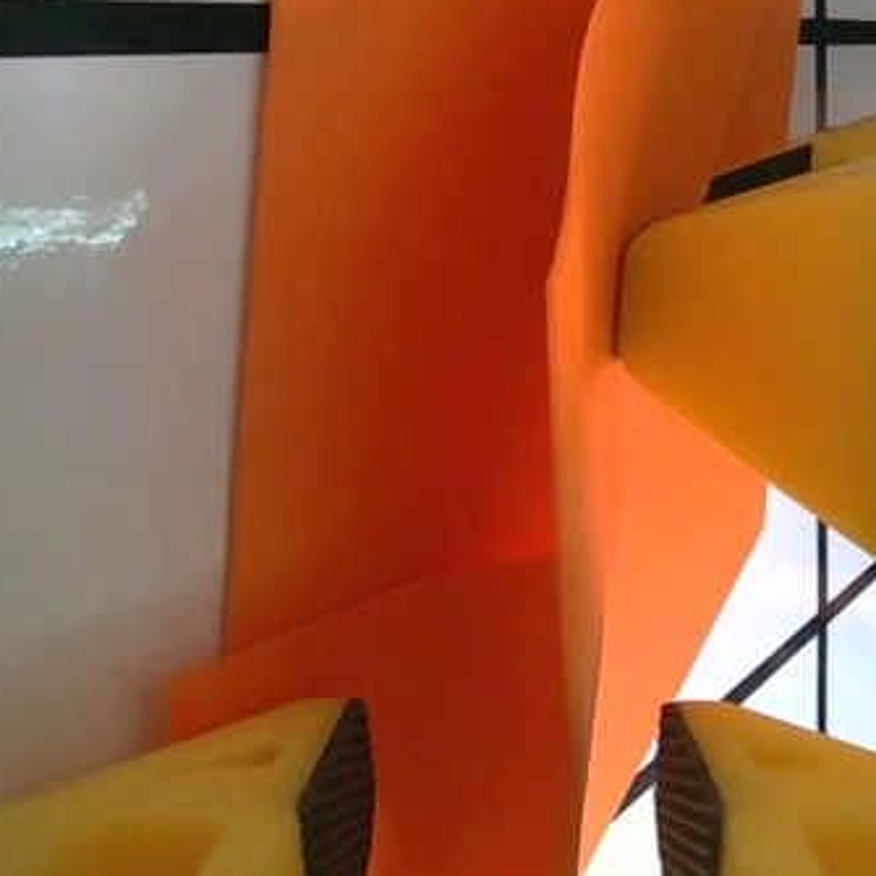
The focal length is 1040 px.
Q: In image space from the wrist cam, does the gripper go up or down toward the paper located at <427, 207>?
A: up
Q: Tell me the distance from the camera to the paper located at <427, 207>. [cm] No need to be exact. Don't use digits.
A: ten centimetres
